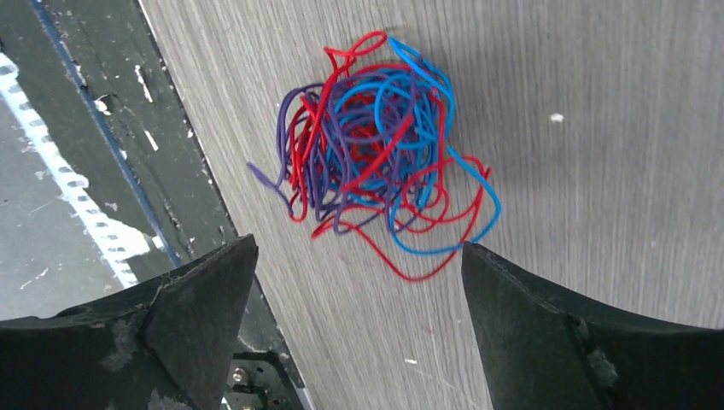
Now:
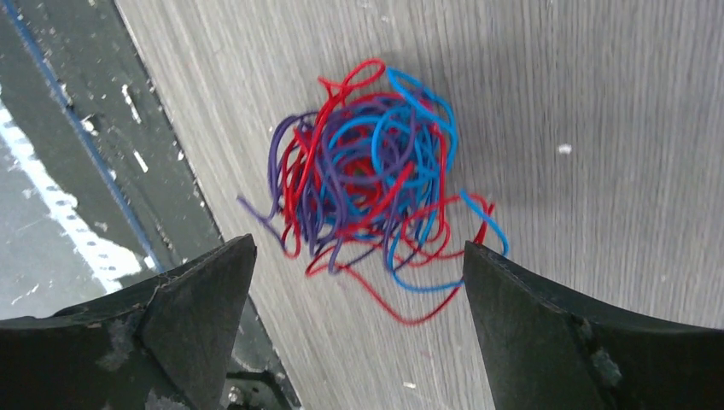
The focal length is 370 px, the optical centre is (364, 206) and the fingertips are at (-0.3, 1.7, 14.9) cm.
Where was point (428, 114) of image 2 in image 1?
[426, 78]
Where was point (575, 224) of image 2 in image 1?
[568, 192]
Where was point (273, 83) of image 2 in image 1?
[280, 59]
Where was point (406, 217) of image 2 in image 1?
[407, 181]
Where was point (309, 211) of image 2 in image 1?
[316, 175]
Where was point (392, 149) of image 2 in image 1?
[393, 113]
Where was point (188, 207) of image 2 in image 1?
[196, 185]
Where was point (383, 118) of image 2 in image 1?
[385, 84]
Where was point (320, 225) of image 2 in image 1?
[325, 189]
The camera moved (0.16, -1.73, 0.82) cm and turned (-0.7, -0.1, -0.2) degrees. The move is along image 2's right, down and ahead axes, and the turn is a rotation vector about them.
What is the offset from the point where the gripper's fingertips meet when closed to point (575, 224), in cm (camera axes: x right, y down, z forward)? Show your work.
Match in image 1: (568, 192)
Lens distortion: small
With the camera's turn undone = (568, 192) rotated by (0.7, 0.1, 0.2) degrees = (569, 188)
Shift in y = 188 - 224 = -36 px
Pixels from centre = 188 - 206 = -18 px
Depth = (focal length × move down - pixels from centre × move ahead) / shift = (370 × (-1.73) - (-18) × 0.82) / (-36) = (-640.1 - (-14.76)) / (-36) = -625.34 / (-36) = 17.4 cm
Right of the camera = (x - centre x) × depth / focal length = (575 - 364) × 17.4 / 370 = 9.9 cm
Down from the camera = (y - centre y) × depth / focal length = (224 - 206) × 17.4 / 370 = 0.8 cm
Offset = (right, down, depth) - fingertips = (9.9, 0.8, 17.4) - (-0.3, 1.7, 14.9) = (10.2, -0.9, 2.5) cm
Between the fingers? no
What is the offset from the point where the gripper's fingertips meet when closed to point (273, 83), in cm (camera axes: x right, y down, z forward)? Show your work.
Match in image 1: (280, 59)
Lens distortion: small
With the camera's turn undone = (280, 59) rotated by (0.7, 0.1, 0.2) degrees = (281, 54)
Shift in y = 54 - 83 = -29 px
Pixels from centre = 54 - 206 = -152 px
Depth = (focal length × move down - pixels from centre × move ahead) / shift = (370 × (-1.73) - (-152) × 0.82) / (-29) = (-640.1 - (-124.64)) / (-29) = -515.46 / (-29) = 17.8 cm
Right of the camera = (x - centre x) × depth / focal length = (273 - 364) × 17.8 / 370 = -4.4 cm
Down from the camera = (y - centre y) × depth / focal length = (83 - 206) × 17.8 / 370 = -5.9 cm
Offset = (right, down, depth) - fingertips = (-4.4, -5.9, 17.8) - (-0.3, 1.7, 14.9) = (-4.1, -7.6, 2.9) cm
Between the fingers? no
